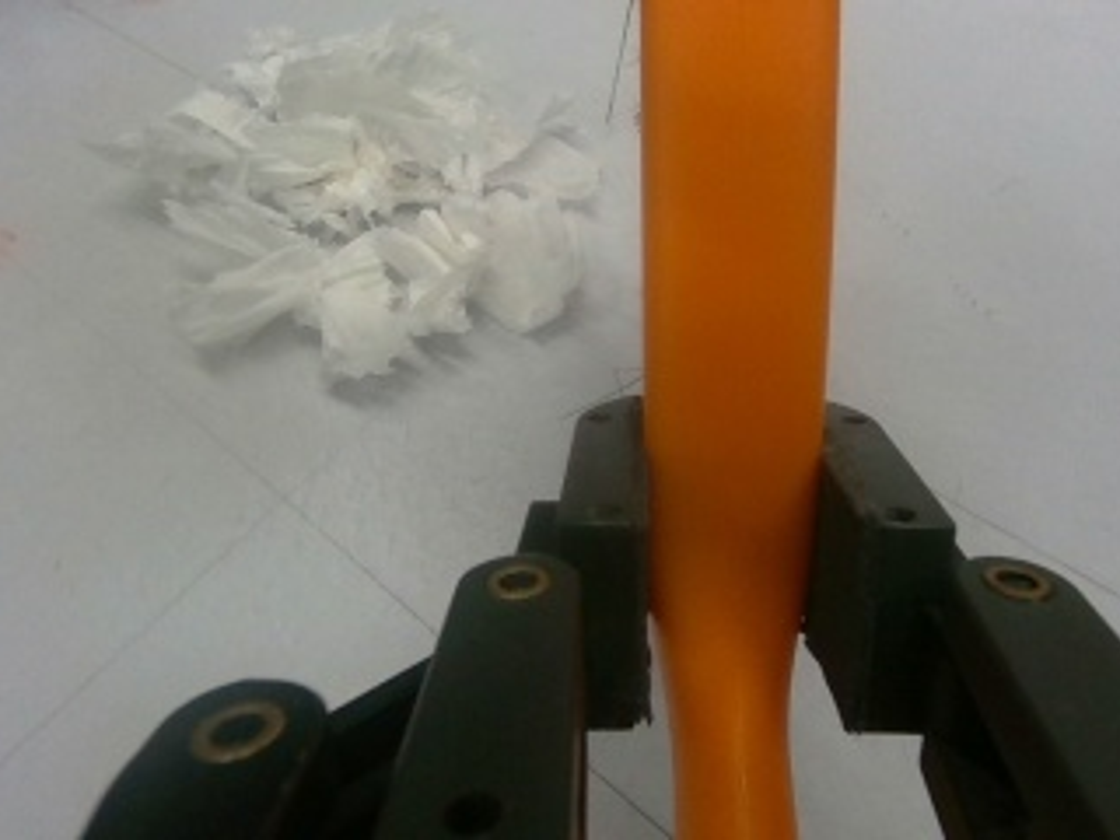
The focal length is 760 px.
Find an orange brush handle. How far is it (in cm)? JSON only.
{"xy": [740, 61], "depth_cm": 7.9}
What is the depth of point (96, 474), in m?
0.194
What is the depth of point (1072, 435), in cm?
18.0
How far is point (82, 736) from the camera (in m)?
0.159
